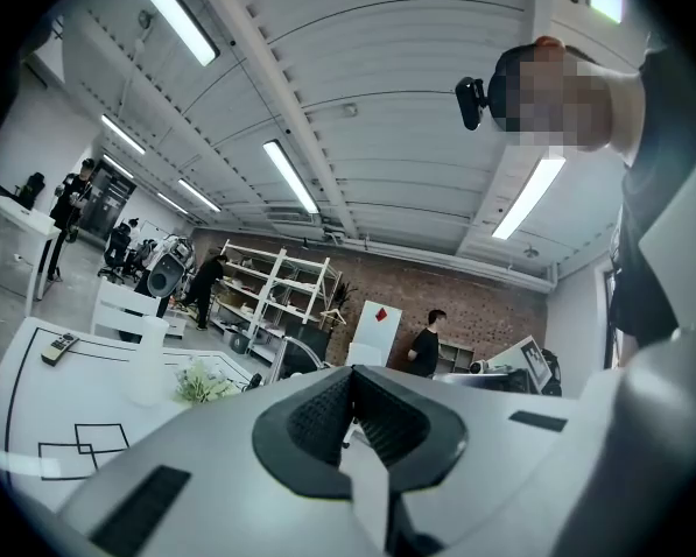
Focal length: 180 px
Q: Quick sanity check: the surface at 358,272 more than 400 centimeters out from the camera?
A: no
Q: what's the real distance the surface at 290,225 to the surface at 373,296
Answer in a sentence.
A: The surface at 290,225 and the surface at 373,296 sit about 218 centimeters from each other.
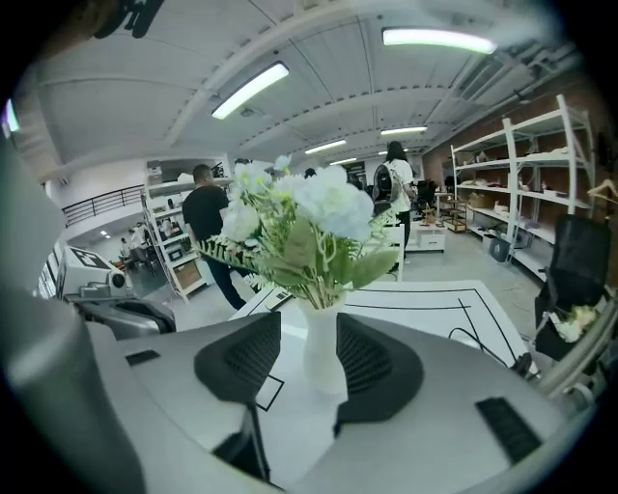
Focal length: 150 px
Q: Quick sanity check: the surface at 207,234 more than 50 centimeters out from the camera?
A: yes
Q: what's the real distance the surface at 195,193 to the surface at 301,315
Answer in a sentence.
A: The surface at 195,193 and the surface at 301,315 sit about 131 centimeters from each other.
